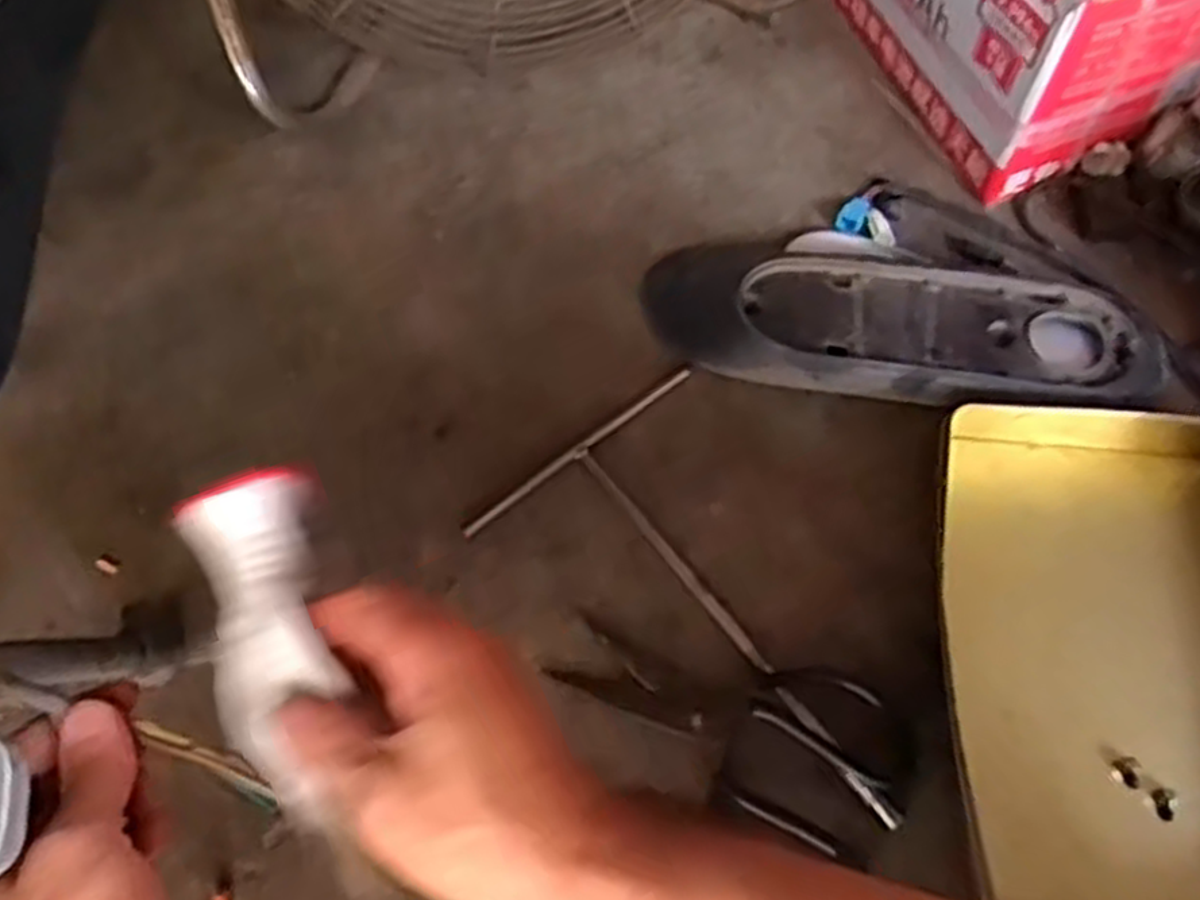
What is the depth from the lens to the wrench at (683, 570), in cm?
62.9
